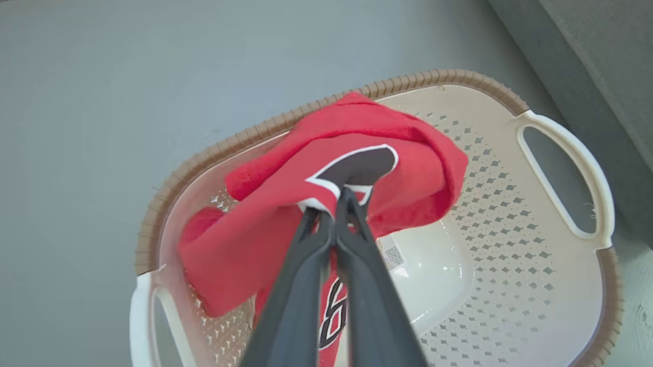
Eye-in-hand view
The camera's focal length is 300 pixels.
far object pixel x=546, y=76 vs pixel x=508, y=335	pixel x=546, y=76
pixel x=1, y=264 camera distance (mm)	245
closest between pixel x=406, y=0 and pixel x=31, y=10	pixel x=31, y=10
